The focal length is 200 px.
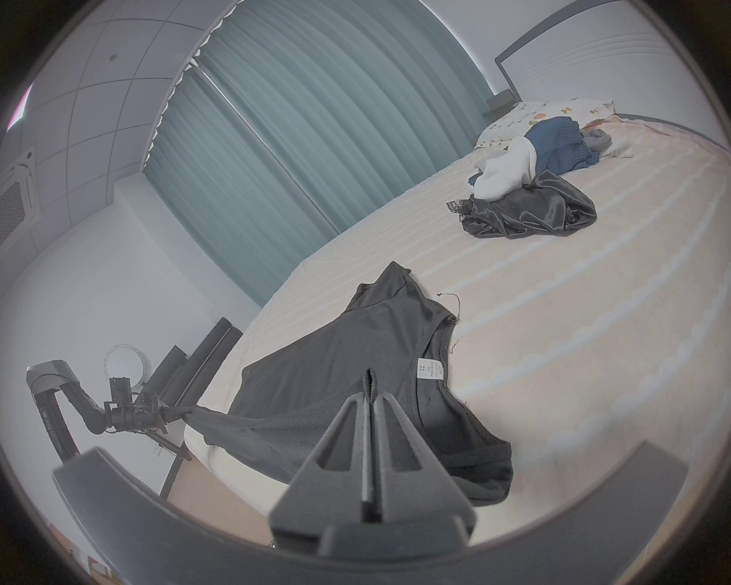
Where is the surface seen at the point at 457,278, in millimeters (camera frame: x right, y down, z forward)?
(146, -21, 293)

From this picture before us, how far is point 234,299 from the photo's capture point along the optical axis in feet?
7.338

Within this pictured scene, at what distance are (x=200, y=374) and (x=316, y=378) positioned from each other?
2.202 meters

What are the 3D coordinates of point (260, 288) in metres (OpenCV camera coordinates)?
(-1.323, -0.050, 2.325)

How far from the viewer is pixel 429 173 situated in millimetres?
1343

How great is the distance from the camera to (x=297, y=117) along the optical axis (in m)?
1.178

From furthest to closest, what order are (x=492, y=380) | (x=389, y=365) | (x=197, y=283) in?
(x=197, y=283) → (x=389, y=365) → (x=492, y=380)

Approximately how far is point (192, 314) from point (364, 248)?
228.4cm

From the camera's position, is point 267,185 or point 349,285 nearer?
point 349,285

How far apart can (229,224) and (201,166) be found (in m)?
0.704

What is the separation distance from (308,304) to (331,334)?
28.7 cm

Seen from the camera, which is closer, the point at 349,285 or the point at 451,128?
the point at 349,285

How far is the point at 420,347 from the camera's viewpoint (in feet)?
0.772

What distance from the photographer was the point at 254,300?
8.223ft

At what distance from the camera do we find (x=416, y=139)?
1.207m

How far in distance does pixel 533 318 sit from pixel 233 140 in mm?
2241

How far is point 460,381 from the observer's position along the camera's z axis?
0.592 feet

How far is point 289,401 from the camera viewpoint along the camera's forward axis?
31.4 cm

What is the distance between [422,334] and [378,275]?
9.90 inches

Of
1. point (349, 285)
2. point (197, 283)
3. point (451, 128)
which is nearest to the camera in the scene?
point (349, 285)

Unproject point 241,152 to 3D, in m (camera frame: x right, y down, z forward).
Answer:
(-1.110, -1.256, 1.354)

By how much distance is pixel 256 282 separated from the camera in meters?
2.265
